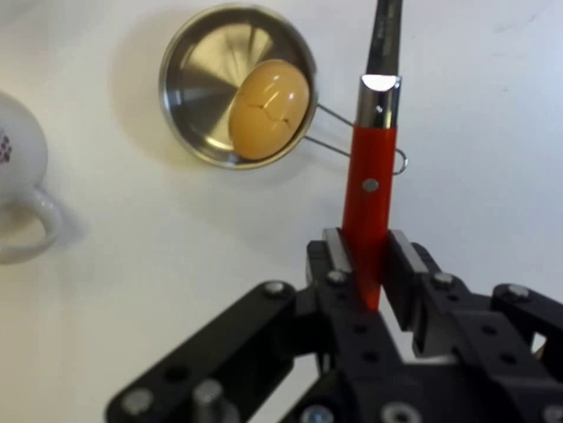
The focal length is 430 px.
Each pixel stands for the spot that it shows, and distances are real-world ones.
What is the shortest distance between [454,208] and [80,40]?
0.290 meters

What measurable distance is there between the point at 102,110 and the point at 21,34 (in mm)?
72

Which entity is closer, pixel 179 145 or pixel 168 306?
pixel 179 145

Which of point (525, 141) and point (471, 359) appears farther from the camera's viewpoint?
point (525, 141)

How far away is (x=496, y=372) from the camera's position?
0.086 m

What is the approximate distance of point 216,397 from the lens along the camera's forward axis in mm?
84

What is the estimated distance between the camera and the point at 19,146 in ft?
1.001

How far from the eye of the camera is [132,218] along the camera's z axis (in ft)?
1.076

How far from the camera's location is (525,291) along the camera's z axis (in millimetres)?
122

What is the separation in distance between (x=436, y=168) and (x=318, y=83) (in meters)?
0.105

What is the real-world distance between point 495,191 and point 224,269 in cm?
21.1

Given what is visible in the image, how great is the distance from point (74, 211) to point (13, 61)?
0.111 m

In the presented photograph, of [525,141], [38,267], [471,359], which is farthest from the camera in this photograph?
[38,267]

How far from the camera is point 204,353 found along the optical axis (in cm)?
9.4

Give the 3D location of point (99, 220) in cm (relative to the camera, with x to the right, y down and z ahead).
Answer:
(-13.9, 0.7, 33.0)

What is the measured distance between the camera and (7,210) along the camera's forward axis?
33.1 centimetres

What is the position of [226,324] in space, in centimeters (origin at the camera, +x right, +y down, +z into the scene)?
(-1.3, 2.7, 10.4)

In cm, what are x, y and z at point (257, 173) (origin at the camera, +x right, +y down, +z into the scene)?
(-1.8, -2.8, 31.4)

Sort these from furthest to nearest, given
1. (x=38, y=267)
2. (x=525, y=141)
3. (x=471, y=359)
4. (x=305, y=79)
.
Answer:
(x=38, y=267), (x=525, y=141), (x=305, y=79), (x=471, y=359)

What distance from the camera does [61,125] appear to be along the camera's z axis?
0.313 metres

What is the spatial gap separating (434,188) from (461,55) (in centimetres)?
9.2

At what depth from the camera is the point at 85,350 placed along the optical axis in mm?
359
